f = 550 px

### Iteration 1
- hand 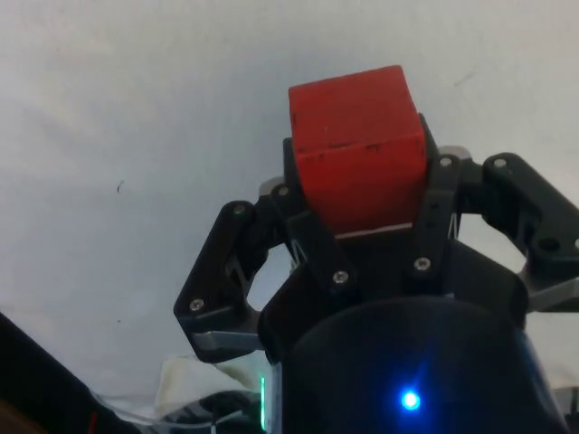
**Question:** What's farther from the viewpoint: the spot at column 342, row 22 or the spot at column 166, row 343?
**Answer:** The spot at column 166, row 343.

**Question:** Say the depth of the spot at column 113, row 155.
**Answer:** 467 millimetres.


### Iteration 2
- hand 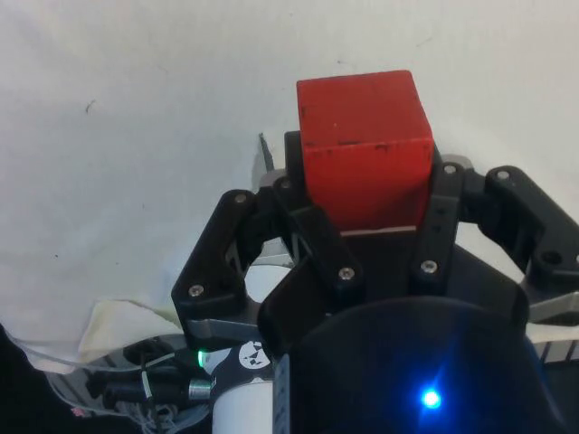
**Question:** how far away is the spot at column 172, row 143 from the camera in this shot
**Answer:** 532 millimetres.

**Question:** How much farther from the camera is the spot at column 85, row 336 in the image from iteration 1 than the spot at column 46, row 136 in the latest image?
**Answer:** 148 millimetres.

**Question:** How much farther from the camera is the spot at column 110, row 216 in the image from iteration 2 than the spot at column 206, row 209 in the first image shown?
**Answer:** 87 millimetres.

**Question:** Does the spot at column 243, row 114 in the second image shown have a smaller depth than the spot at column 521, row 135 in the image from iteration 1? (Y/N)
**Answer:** N.

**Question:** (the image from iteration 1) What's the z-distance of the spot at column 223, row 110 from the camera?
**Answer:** 432 millimetres.

